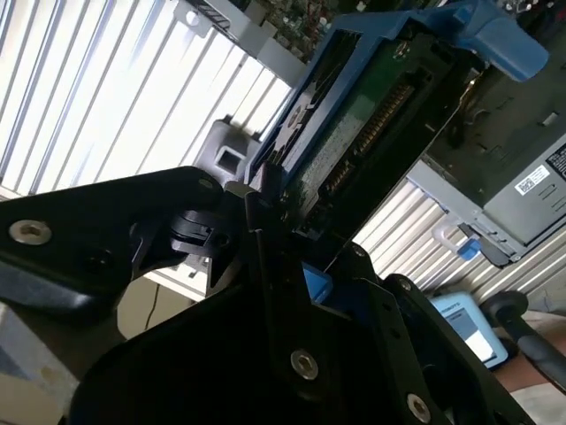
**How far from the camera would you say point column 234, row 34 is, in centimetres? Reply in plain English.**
It's 23.0 cm away.

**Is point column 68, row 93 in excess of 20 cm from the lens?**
Yes

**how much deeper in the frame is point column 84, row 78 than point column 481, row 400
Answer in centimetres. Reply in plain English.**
Point column 84, row 78 sits 31.1 cm further back.

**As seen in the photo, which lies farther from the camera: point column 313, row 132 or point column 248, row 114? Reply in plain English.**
Probably point column 248, row 114.

